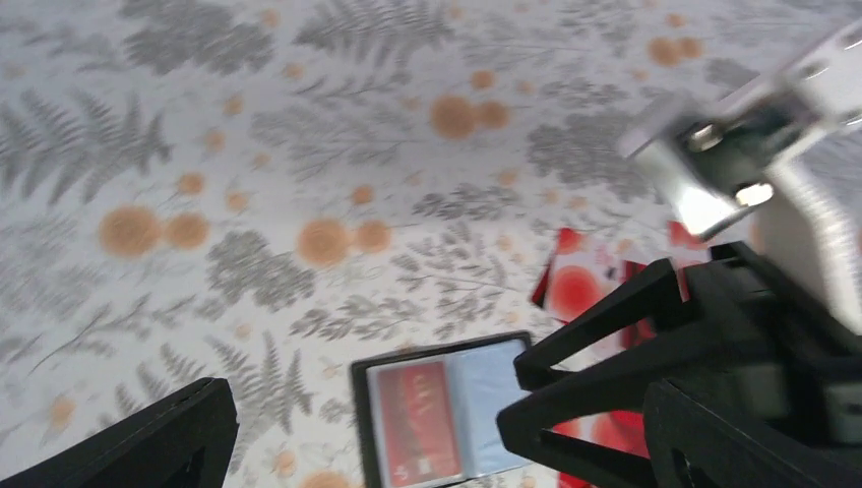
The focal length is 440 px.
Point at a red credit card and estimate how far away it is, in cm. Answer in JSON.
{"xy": [423, 460], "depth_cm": 33.5}
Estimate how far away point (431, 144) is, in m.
0.410
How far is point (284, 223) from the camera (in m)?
0.363
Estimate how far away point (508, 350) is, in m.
0.374
